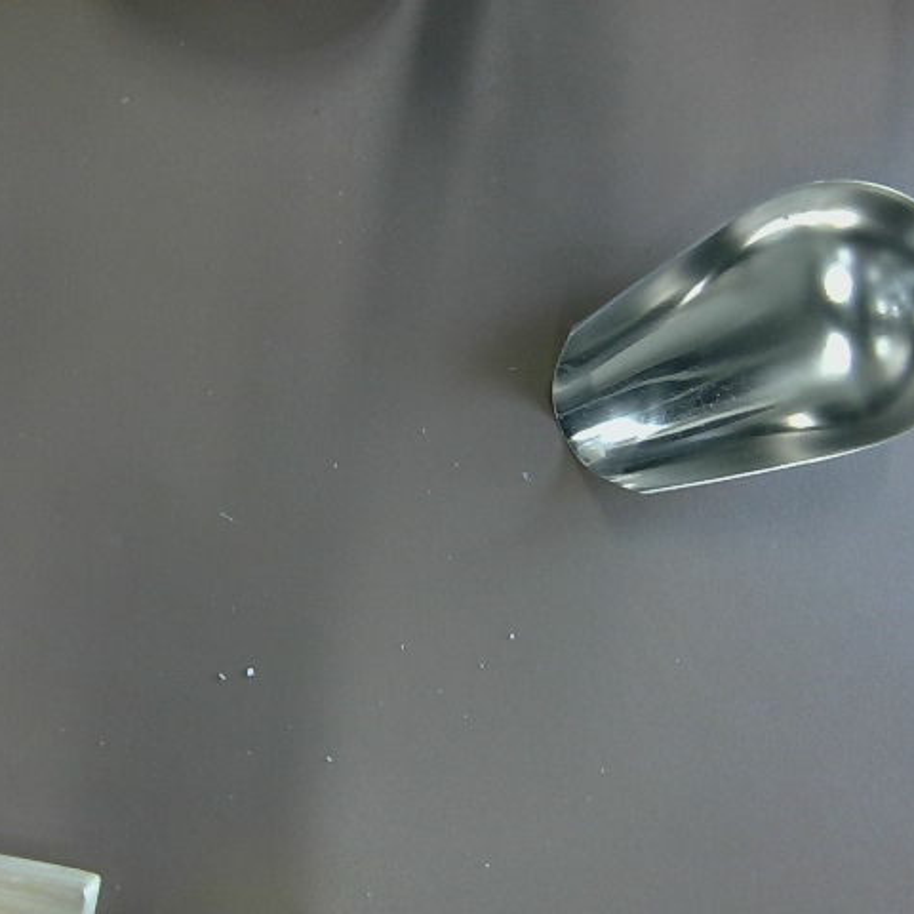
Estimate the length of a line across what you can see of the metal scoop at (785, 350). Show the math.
Physical size: about 9.5 cm
Endpoints: (733, 220), (828, 457)
Apparent size = sqrt((828 - 733)^2 + (457 - 220)^2) = 255 px
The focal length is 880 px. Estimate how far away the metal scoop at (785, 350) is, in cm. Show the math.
Distance = focal length * physical size / apparent size = 880 * 9.5 / 255 = 32.8 cm
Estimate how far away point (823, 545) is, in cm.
34.7
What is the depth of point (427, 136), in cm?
35.9
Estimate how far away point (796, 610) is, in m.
0.345
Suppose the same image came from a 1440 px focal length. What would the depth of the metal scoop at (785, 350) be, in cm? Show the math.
Distance = focal length * physical size / apparent size = 1440 * 9.5 / 255 = 53.6 cm
